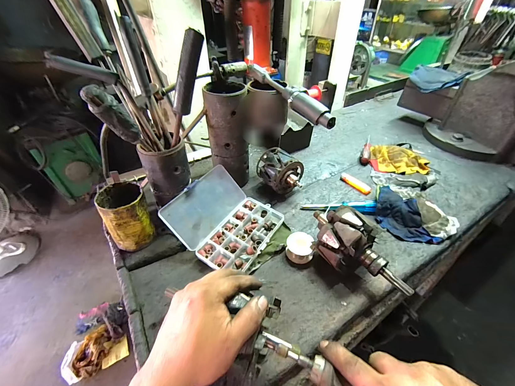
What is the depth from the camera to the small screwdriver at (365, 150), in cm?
71.6
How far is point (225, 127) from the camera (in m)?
0.495
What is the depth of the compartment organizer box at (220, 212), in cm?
47.0
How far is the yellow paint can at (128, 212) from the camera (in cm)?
44.2
